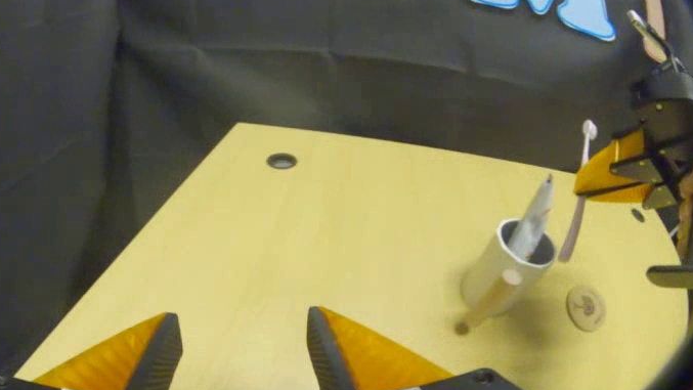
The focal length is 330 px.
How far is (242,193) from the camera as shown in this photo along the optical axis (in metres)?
0.485

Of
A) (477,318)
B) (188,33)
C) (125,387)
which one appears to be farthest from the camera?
(188,33)

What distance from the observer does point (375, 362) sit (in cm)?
10.6

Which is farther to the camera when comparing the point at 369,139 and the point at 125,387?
the point at 369,139

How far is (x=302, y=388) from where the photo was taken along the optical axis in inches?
9.92

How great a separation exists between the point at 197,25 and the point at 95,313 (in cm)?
73.3

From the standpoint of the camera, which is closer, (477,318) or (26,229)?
(477,318)

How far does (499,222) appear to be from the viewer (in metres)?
0.526

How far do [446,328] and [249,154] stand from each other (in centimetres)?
47.7

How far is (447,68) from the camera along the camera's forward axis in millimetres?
630

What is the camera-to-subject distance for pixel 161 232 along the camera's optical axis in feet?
1.235

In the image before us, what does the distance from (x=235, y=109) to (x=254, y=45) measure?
0.196 metres

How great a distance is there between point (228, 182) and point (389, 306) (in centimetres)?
33.2

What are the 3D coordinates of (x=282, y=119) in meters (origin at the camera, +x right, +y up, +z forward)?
(-0.153, 0.211, 0.765)

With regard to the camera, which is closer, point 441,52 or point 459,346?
point 459,346

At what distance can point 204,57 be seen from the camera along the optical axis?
2.228ft

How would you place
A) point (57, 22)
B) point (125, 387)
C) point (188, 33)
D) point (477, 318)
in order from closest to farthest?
point (125, 387), point (477, 318), point (57, 22), point (188, 33)

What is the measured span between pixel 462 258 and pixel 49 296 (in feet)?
2.812

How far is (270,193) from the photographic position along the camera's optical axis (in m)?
0.498

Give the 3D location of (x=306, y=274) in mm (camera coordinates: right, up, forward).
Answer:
(-43, -108, 376)

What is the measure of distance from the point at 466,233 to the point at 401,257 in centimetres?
13.4

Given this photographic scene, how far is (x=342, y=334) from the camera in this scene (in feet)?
0.422

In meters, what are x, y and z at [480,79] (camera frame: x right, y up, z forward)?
(0.313, 0.269, 0.631)
